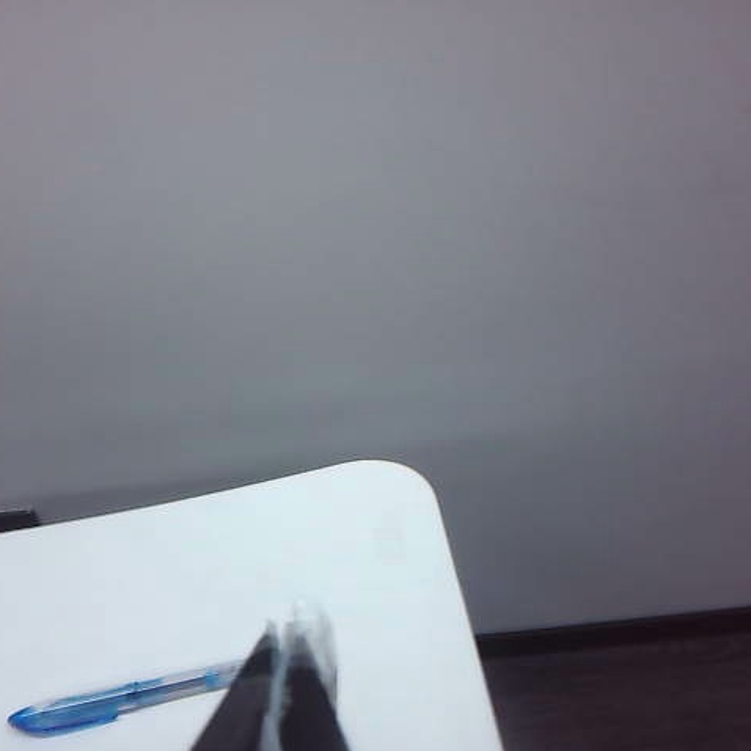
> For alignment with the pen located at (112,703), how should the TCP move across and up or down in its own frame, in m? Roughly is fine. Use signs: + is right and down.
-0.12, 0.26
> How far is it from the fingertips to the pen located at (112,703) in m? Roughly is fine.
0.33
